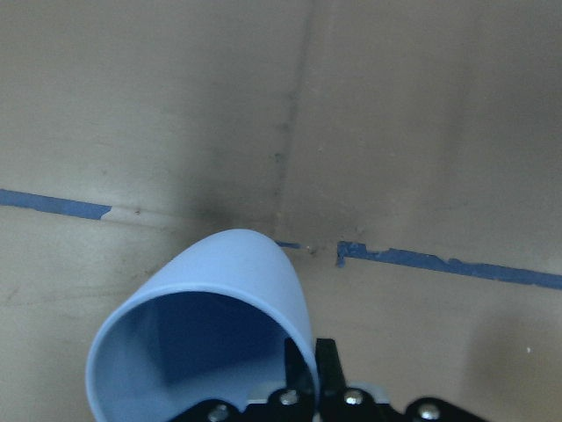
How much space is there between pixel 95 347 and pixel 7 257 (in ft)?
0.56

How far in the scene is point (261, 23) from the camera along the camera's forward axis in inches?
9.63

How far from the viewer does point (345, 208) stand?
0.26 metres

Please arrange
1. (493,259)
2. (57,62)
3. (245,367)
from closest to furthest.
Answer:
(245,367)
(57,62)
(493,259)

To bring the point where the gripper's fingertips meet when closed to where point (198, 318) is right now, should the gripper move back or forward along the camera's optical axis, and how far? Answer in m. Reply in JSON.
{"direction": "forward", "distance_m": 0.049}

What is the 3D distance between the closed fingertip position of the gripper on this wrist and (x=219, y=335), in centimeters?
6.8

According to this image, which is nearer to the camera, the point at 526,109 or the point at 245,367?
the point at 245,367

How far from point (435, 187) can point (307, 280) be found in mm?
103

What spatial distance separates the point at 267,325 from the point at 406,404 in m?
0.13

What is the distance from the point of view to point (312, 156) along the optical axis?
0.843ft

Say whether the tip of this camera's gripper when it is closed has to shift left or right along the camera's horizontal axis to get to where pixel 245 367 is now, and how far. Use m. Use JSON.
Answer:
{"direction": "left", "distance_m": 0.031}

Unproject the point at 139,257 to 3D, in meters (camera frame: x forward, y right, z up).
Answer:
(0.263, -0.094, -0.030)

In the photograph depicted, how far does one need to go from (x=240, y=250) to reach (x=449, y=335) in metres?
0.18

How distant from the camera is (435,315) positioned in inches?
10.81

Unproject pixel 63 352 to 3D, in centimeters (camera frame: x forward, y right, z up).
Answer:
(27.1, -14.8, -9.5)

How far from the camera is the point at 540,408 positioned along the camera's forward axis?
287mm

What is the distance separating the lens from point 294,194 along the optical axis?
0.26 metres

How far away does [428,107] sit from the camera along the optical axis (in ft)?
0.84

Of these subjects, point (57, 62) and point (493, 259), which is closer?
point (57, 62)

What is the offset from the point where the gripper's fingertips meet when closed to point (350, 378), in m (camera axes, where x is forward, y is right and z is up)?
(0.119, 0.034, -0.057)

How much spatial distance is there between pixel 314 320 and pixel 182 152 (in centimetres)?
14.0

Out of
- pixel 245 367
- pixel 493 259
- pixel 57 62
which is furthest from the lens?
pixel 493 259

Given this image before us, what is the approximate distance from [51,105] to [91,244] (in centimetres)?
8.9

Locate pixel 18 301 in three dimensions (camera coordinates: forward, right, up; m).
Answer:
(0.265, -0.174, -0.059)

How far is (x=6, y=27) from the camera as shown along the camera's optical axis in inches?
9.49

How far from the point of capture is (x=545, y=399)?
0.29 m

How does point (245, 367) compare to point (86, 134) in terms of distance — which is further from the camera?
point (86, 134)
